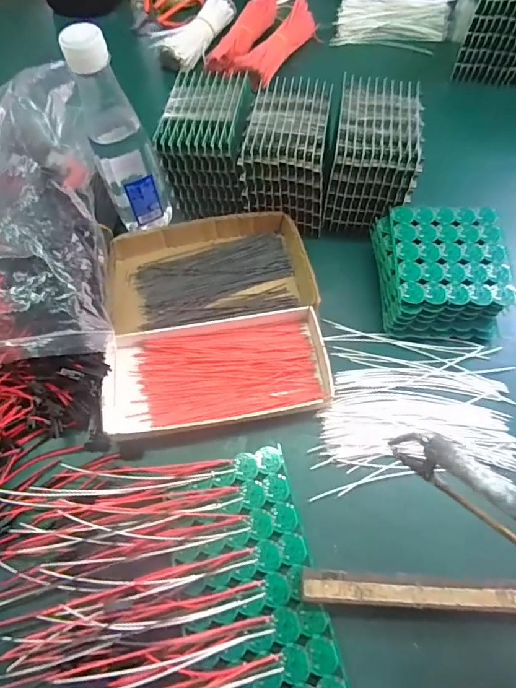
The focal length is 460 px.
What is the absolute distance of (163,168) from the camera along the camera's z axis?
44.7 centimetres

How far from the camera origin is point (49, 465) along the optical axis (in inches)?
14.90

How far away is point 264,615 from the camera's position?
0.312 metres

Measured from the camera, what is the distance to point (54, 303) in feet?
1.199

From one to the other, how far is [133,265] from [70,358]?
4.96 inches

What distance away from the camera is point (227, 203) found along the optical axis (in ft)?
1.543

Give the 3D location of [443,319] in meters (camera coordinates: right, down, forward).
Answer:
(0.161, -0.021, 0.397)

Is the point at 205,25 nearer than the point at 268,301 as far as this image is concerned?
No

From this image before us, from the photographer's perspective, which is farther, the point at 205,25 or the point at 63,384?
the point at 205,25

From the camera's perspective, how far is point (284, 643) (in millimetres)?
302

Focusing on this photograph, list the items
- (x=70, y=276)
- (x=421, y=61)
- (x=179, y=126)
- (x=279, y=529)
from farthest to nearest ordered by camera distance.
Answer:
(x=421, y=61)
(x=179, y=126)
(x=70, y=276)
(x=279, y=529)

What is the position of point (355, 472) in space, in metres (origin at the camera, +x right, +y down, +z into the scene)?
(0.077, 0.100, 0.359)

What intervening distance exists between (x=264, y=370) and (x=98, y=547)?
0.608 ft

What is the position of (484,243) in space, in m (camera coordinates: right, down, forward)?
(0.198, -0.088, 0.401)

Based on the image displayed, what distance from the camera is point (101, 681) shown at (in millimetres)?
291

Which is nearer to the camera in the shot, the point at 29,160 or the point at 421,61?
the point at 29,160

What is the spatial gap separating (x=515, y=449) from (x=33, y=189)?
0.445 metres

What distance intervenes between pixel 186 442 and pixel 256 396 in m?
0.070

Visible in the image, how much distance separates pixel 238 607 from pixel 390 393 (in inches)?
7.80

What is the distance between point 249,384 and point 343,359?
0.086 m

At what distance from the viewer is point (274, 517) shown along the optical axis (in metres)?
0.341

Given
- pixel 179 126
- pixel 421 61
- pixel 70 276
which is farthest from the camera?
pixel 421 61

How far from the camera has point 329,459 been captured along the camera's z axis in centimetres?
36.4
